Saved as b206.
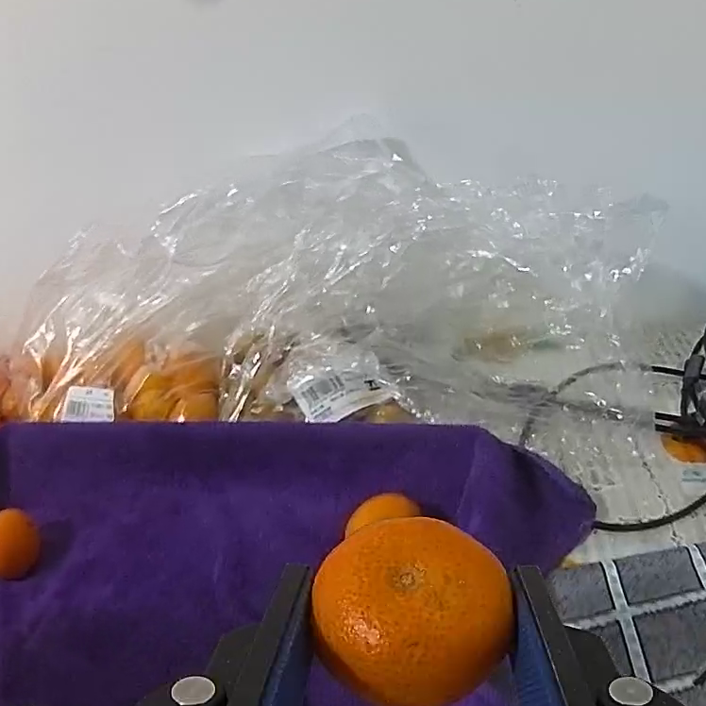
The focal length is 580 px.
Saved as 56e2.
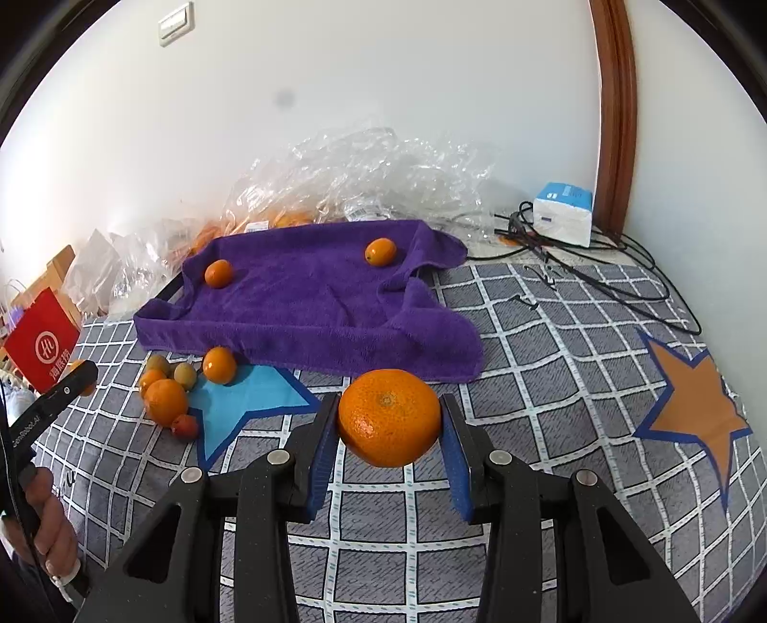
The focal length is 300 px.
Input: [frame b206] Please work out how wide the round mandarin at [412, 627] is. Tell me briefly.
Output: Somewhere near 38 mm.
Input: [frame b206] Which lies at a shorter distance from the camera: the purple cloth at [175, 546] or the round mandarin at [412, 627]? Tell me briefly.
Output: The round mandarin, it seems.
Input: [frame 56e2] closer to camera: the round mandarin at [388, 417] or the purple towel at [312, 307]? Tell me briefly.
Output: the round mandarin
